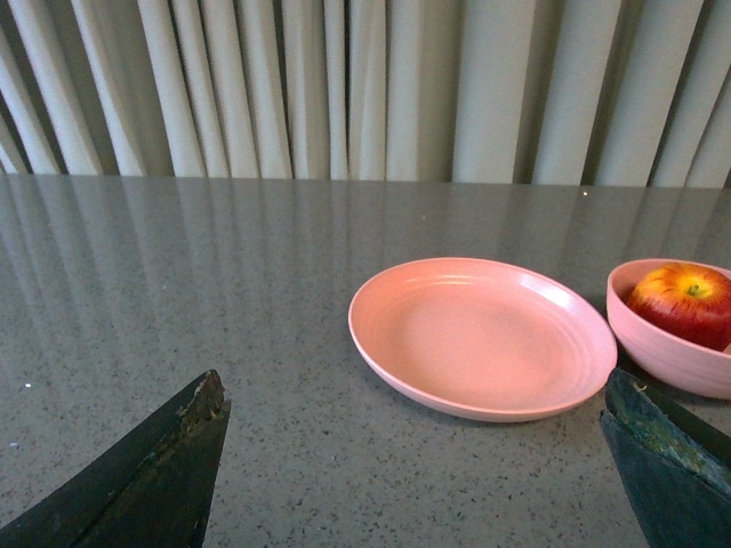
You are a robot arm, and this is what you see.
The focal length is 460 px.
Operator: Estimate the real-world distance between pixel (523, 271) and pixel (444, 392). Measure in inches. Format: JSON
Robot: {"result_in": 6.3}
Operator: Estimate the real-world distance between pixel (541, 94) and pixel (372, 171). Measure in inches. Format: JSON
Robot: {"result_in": 10.9}
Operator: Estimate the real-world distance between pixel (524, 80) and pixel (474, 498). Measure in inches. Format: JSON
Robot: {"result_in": 23.4}
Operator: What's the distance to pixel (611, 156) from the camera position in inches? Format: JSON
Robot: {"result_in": 27.6}
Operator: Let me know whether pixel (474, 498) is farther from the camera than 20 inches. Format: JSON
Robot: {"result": false}
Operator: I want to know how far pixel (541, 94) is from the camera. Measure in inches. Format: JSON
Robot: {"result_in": 26.7}
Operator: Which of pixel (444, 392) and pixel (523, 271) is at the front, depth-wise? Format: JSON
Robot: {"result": "pixel (444, 392)"}
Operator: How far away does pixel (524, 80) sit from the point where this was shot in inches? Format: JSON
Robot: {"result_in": 25.4}
